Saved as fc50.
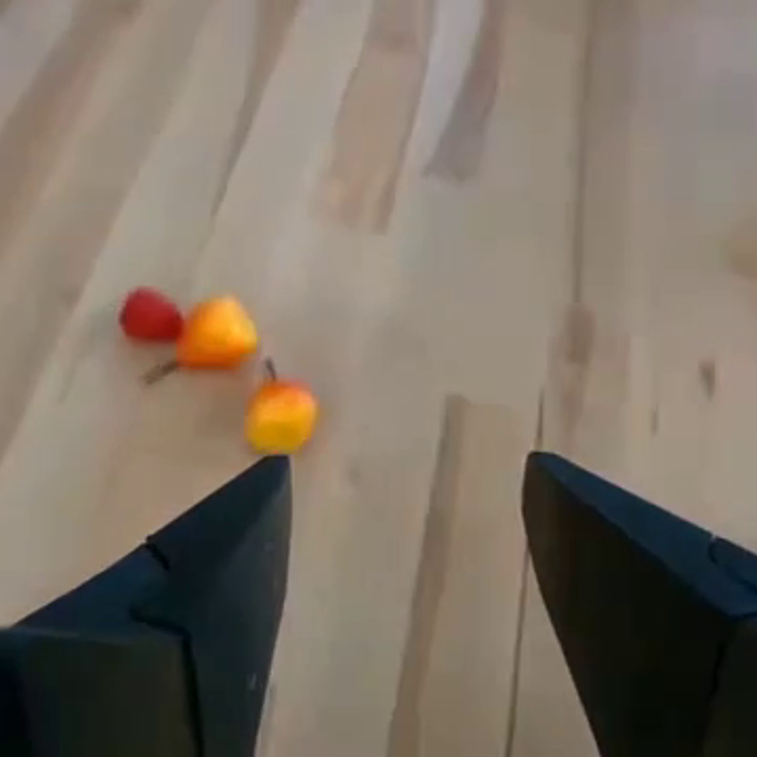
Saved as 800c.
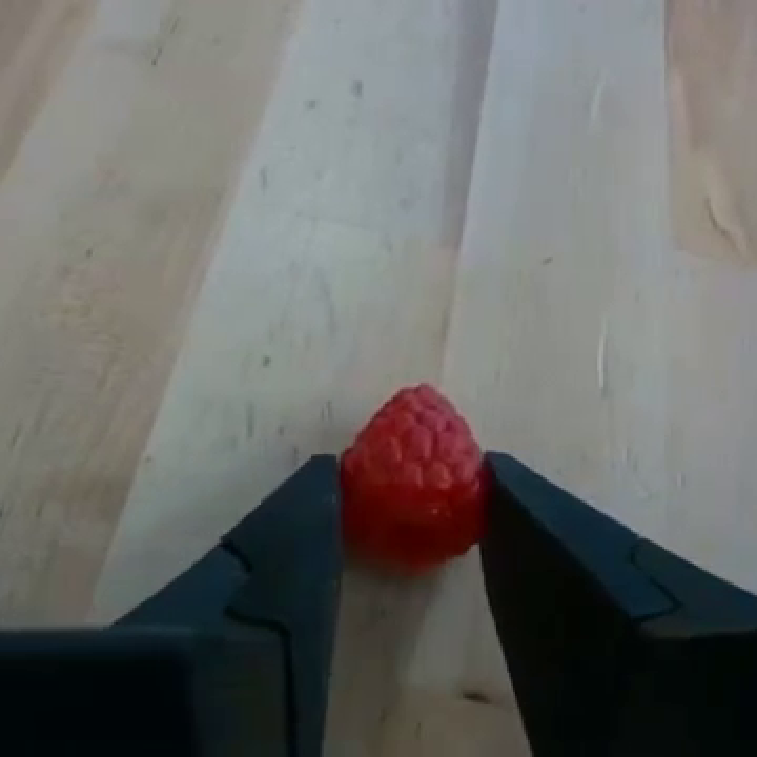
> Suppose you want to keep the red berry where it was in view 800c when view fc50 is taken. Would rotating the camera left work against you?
No.
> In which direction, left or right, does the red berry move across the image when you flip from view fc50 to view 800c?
Right.
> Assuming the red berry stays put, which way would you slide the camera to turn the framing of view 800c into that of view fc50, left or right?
Right.
